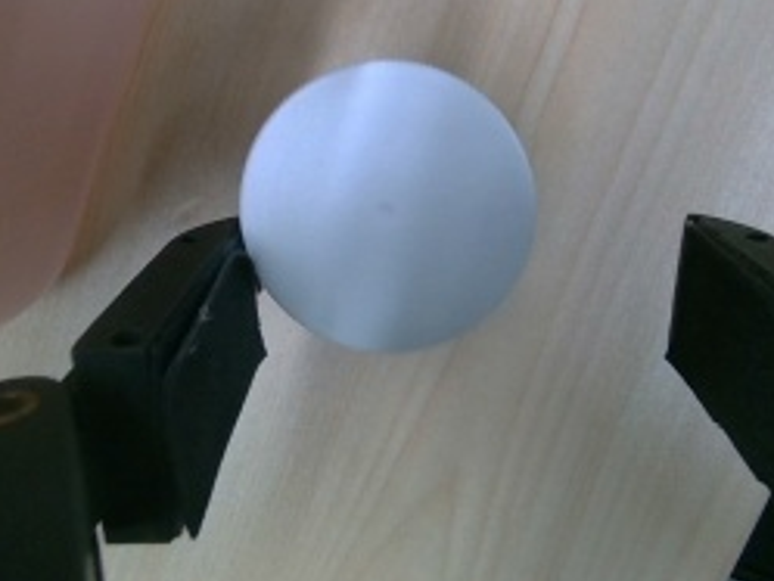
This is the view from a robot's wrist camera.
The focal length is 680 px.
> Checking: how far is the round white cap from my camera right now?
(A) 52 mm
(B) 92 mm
B
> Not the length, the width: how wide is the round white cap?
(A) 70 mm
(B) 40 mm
B
